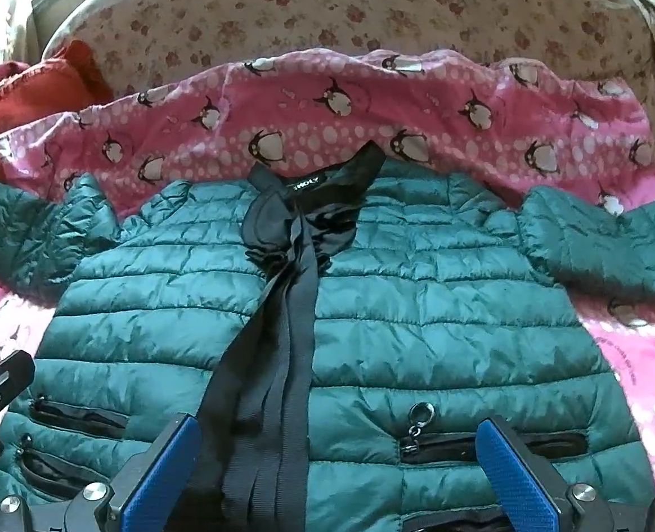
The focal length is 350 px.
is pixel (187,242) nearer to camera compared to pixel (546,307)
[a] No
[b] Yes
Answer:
a
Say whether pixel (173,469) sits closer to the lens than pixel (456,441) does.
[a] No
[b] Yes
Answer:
b
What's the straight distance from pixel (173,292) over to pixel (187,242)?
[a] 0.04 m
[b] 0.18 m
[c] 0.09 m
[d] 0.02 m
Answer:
c
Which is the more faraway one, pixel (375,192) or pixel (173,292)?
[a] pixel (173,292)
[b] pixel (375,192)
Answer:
b
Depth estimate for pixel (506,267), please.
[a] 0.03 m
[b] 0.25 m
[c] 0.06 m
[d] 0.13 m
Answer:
b
